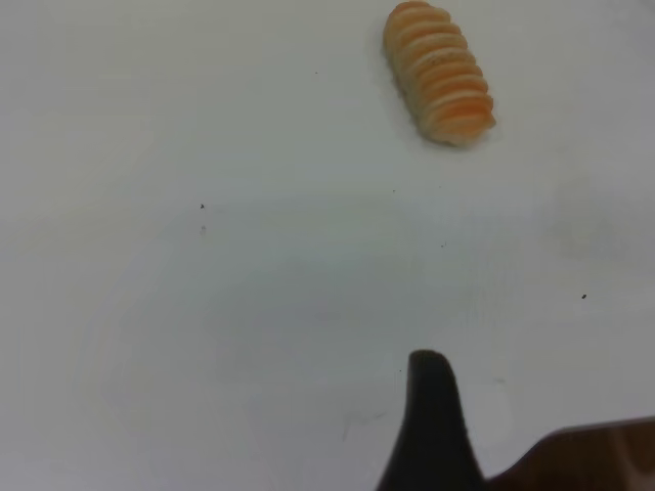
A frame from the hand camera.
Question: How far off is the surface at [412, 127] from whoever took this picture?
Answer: approx. 0.534 m

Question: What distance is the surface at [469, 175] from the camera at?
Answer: approx. 0.510 m

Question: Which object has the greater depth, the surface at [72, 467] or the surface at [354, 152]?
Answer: the surface at [354, 152]

